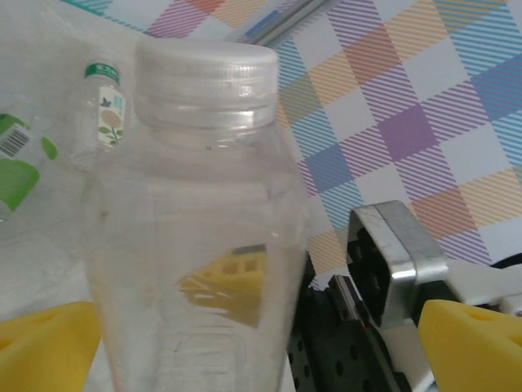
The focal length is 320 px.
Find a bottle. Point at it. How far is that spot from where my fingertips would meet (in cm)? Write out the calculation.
Where the fingertips would meet: pixel (259, 318), depth ≈ 9.3 cm
Bottle: pixel (99, 114), depth ≈ 33.9 cm
Ahead = object depth - fingertip depth = 33.9 - 9.3 = 24.6 cm
Right of the fingertips ≈ -16.9 cm
Down from the fingertips ≈ -12.3 cm
Total distance = sqrt(ahead^2 + right^2 + down^2) = sqrt(24.6^2 + (-16.9)^2 + (-12.3)^2) = 32.3 cm
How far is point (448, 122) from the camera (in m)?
0.603
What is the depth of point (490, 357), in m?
0.067
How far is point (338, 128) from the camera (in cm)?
70.5
